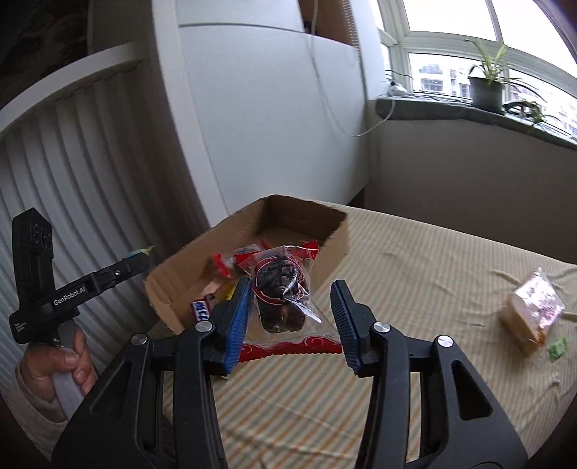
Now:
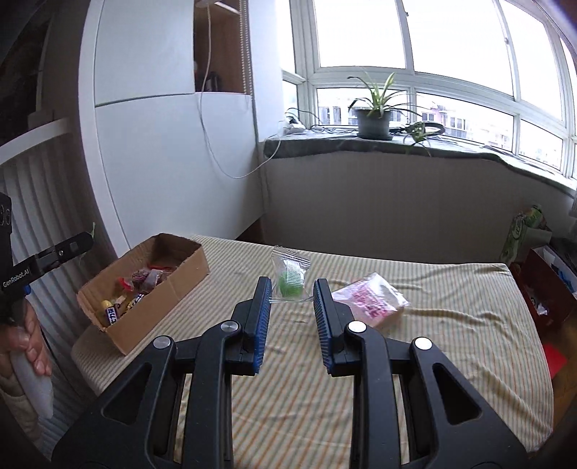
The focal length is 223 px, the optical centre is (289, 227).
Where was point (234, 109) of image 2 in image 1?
[344, 59]
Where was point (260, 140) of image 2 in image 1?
[370, 98]
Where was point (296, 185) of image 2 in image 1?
[412, 152]
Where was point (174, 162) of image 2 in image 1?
[286, 107]
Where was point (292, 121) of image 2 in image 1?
[394, 83]
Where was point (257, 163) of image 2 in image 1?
[370, 123]
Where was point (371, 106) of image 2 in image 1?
[486, 76]
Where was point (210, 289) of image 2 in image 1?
[355, 277]
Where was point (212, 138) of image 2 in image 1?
[325, 87]
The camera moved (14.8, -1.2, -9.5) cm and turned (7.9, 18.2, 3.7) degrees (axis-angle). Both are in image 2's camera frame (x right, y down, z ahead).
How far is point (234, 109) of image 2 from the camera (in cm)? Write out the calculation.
Match in image 1: (344, 59)
Lens distortion: too large to triangulate
Depth by eye ≈ 68.6 cm
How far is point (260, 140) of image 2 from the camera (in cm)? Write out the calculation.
Match in image 1: (370, 98)
Lens distortion: too large to triangulate
Depth by eye ≈ 85.7 cm
